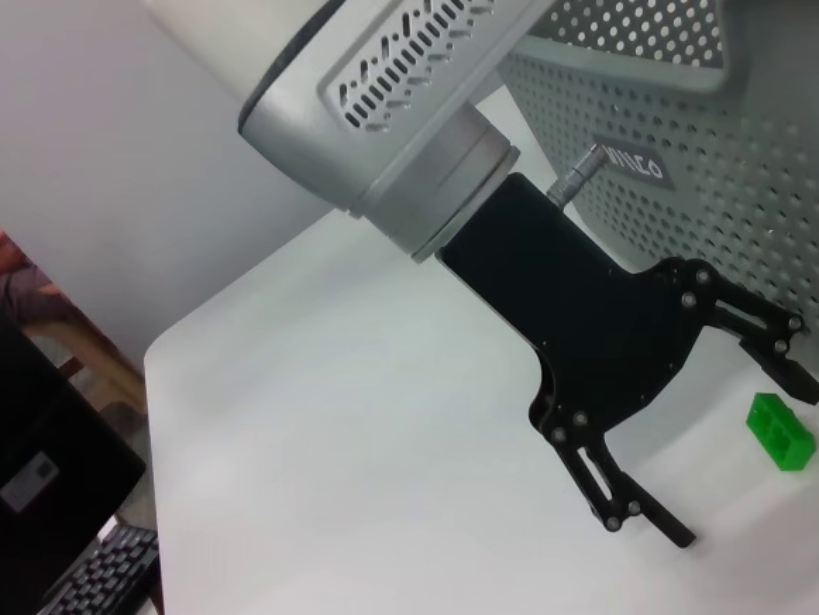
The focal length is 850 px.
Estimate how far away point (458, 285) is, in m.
0.572
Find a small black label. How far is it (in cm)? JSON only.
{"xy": [637, 162], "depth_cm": 36.5}
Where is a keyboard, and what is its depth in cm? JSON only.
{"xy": [105, 593], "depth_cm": 82.6}
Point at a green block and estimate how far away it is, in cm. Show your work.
Pixel: (774, 425)
Opposite edges: (754, 402), (806, 463)
Size in pixels = √((806 - 754)² + (463 - 402)²) = 80 px
True size ≈ 3.2 cm
Depth = focal length × true size / size in pixels = 850 × 3.2 / 80 = 34.0 cm
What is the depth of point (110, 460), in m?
0.802
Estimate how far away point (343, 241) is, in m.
0.729
